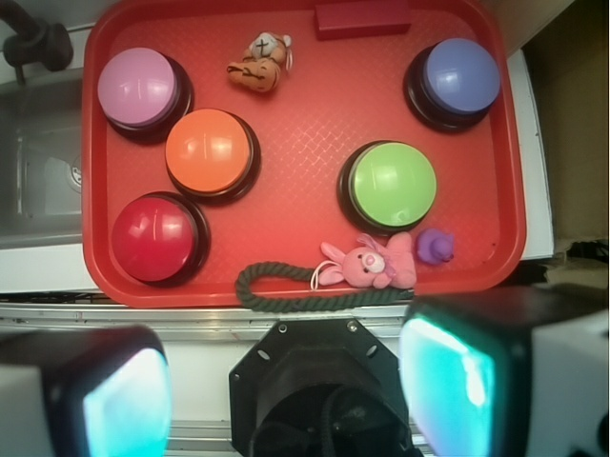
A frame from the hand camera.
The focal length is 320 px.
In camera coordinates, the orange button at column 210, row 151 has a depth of 26.1 cm.
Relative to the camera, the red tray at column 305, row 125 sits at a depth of 29.4 cm.
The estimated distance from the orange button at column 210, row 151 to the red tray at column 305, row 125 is 9.4 cm.
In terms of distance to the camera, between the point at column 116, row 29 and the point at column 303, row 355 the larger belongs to the point at column 116, row 29.
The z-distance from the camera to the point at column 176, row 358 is 28.7 cm.
